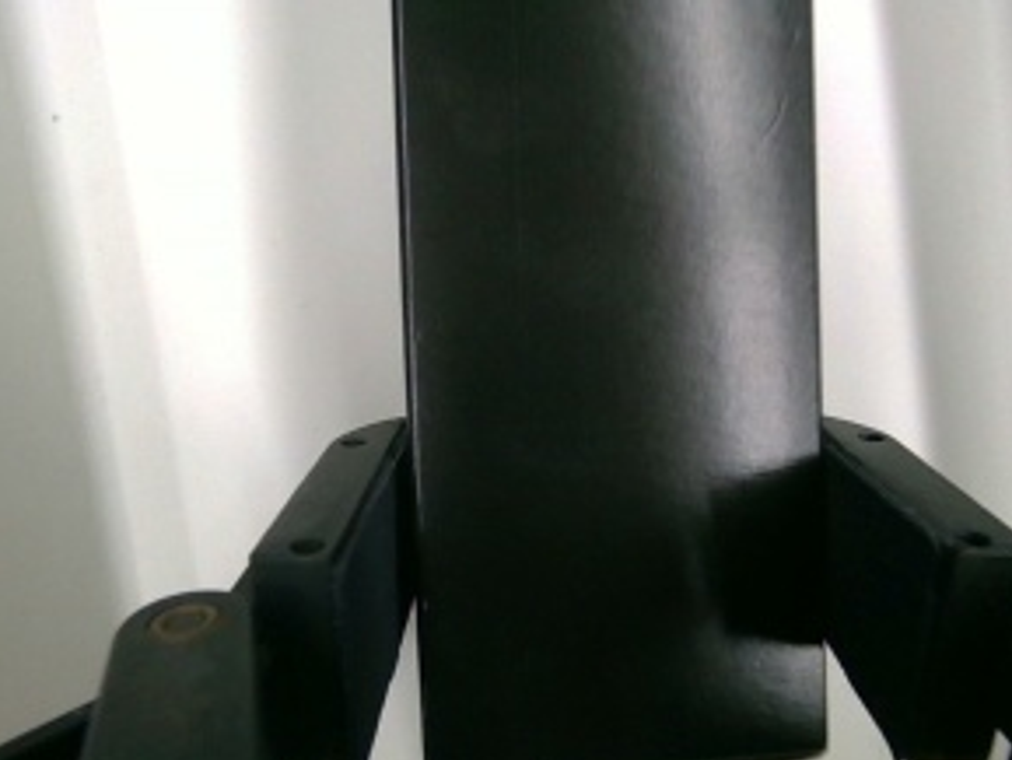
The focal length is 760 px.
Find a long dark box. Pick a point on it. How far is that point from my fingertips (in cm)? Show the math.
Where the fingertips would meet: at (601, 464), depth ~ 11.2 cm
Long dark box: at (607, 141), depth ~ 8.3 cm
Ahead = object depth - fingertip depth = 8.3 - 11.2 = -2.9 cm
Right of the fingertips ~ -0.2 cm
Down from the fingertips ~ -3.7 cm
Total distance = sqrt(ahead**2 + right**2 + down**2) = sqrt((-2.9)**2 + (-0.2)**2 + (-3.7)**2) = 4.7 cm
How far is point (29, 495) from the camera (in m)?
0.121
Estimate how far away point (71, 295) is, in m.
0.128
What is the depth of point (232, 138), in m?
0.132
